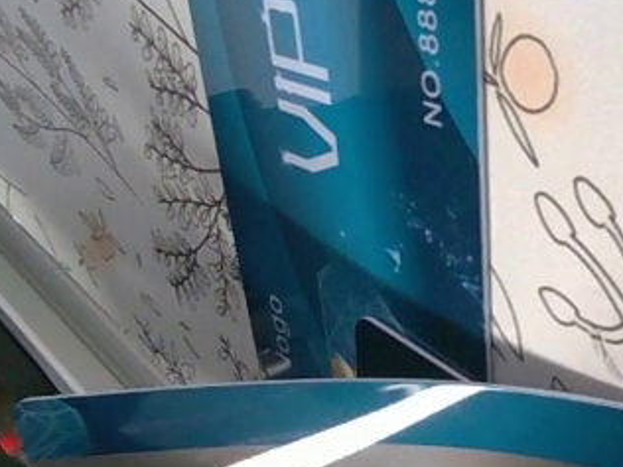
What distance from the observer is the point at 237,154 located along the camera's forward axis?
0.407 ft

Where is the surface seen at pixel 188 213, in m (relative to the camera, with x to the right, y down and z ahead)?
(-0.019, -0.003, 0.147)

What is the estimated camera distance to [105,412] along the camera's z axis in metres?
0.115

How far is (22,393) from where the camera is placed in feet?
0.860

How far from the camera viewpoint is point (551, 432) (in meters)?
0.084

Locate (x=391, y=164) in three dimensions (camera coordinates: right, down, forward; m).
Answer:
(0.009, -0.008, 0.095)

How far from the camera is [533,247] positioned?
3.19 inches

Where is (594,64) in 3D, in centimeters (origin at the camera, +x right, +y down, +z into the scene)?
(2.3, -1.4, 6.8)

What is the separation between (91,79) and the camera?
0.161 m

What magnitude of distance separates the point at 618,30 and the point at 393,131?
1.26 inches

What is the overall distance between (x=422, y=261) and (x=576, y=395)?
2.4 cm

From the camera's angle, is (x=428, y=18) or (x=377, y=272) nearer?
(x=428, y=18)

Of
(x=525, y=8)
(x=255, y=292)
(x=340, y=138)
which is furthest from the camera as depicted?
(x=255, y=292)

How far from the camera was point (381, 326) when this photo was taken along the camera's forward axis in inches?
4.23

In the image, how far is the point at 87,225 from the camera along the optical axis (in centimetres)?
19.3

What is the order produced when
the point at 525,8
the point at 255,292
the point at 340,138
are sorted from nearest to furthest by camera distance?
the point at 525,8 → the point at 340,138 → the point at 255,292

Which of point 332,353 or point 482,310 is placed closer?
point 482,310

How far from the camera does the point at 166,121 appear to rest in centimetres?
14.2

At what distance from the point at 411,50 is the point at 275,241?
1.75 inches

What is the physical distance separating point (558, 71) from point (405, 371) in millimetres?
48

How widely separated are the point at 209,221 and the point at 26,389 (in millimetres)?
144

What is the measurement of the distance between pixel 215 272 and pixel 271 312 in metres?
0.018
